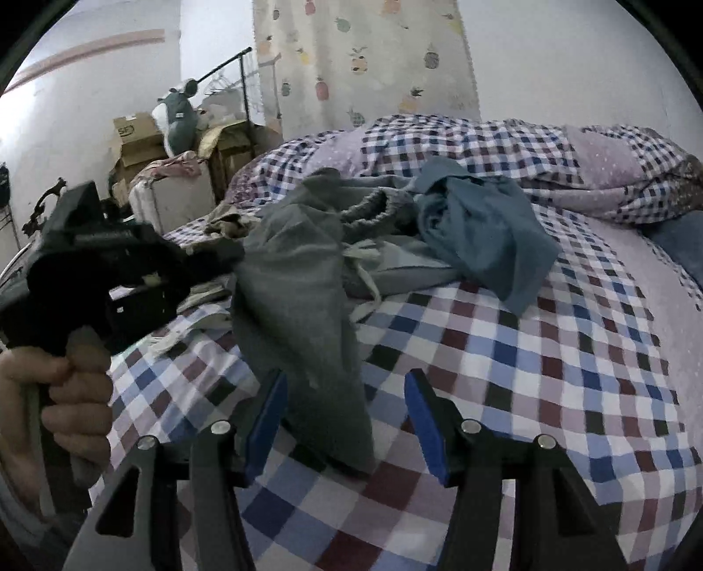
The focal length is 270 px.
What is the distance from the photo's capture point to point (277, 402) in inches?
3.75

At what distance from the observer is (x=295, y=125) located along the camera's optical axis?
1266mm

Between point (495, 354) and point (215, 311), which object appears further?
point (215, 311)

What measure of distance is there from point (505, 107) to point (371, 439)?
127.5 centimetres

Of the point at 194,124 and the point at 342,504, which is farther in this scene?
the point at 194,124

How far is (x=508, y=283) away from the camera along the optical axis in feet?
0.794

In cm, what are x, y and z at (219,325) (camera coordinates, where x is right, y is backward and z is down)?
(-13.6, -26.7, 2.3)

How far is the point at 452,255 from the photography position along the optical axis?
0.941ft

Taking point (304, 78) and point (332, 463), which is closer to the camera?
point (332, 463)

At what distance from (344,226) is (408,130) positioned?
1.896ft

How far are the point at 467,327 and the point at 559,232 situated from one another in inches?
15.96

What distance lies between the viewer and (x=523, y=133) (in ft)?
1.723

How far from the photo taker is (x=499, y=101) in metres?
0.756

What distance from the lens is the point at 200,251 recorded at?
164mm

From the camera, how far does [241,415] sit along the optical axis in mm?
80

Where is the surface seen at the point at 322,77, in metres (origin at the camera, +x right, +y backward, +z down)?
(-0.125, -1.031, -1.172)

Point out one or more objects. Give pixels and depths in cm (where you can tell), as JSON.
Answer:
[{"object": "blue garment", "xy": [488, 229], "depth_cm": 25.3}, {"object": "hanging grey garment", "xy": [299, 316]}, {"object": "checked bed", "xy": [549, 374], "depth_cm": 18.0}]

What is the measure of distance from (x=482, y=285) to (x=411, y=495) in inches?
9.75
